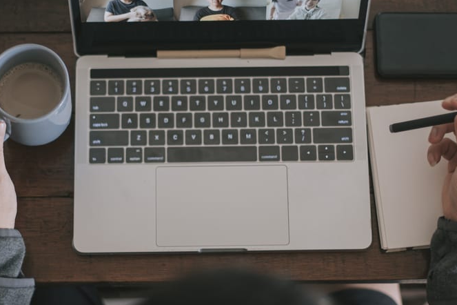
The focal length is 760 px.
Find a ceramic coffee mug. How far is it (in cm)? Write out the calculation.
Location: (26, 96)
Edges: (5, 139), (47, 47)
Span in pixels = sqrt((47 - 5)^2 + (139 - 47)^2) = 101 px
True span: about 10.0 cm
Distance = focal length * true span / span in pixels = 760 * 10.0 / 101 = 75.2 cm
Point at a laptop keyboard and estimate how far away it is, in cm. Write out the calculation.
Location: (220, 115)
Edges: (89, 115), (350, 112)
Span in pixels = sqrt((350 - 89)^2 + (115 - 112)^2) = 261 px
True span: about 26.7 cm
Distance = focal length * true span / span in pixels = 760 * 26.7 / 261 = 77.7 cm
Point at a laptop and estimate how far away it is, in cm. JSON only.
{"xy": [220, 76], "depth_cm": 79.0}
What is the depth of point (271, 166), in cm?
77.0
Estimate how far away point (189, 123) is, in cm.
77.8
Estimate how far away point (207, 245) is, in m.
0.76
